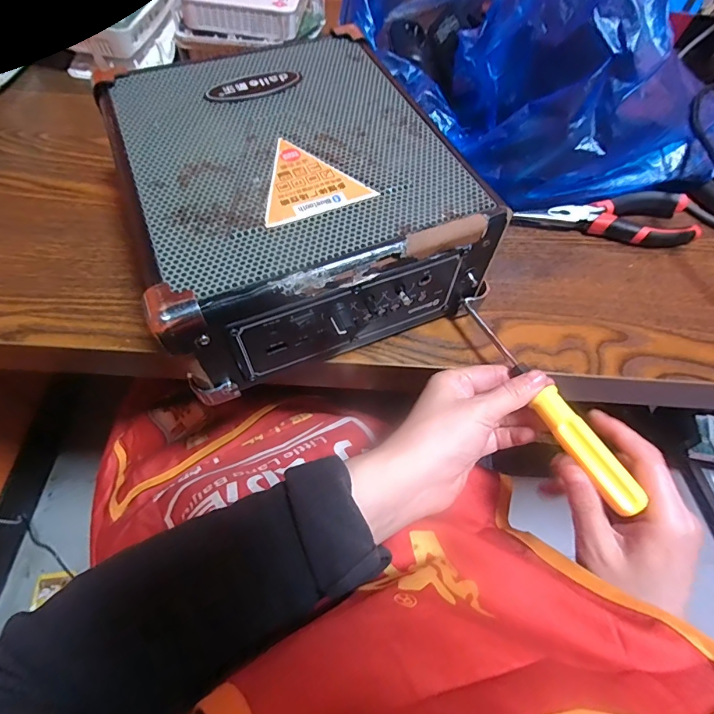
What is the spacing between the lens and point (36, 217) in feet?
1.18

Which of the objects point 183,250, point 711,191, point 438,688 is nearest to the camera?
point 438,688

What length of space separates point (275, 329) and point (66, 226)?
24.8cm

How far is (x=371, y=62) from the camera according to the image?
0.33m

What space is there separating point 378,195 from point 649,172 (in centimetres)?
27.7

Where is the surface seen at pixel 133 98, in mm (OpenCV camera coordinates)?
(-154, -178, 291)

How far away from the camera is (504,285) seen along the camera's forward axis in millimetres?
346

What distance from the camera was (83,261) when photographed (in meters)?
0.34

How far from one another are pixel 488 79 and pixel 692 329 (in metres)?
0.27

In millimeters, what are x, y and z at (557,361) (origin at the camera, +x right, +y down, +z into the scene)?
(148, 4, 312)

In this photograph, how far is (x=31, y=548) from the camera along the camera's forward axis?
838mm

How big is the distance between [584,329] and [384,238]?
0.19m

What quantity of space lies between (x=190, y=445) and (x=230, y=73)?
313mm

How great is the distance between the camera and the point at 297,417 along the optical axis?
0.40 meters

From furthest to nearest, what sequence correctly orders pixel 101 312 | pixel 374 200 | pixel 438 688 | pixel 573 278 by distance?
pixel 573 278
pixel 101 312
pixel 374 200
pixel 438 688

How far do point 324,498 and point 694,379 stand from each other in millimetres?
284

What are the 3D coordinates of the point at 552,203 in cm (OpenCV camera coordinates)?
(17.6, -13.7, 37.9)

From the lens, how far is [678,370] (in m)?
0.31

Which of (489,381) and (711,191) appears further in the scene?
(711,191)

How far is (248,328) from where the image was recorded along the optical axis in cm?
23.1

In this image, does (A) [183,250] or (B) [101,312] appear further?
(B) [101,312]

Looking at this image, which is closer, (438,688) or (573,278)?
(438,688)

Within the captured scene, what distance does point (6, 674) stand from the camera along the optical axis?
16.3 centimetres
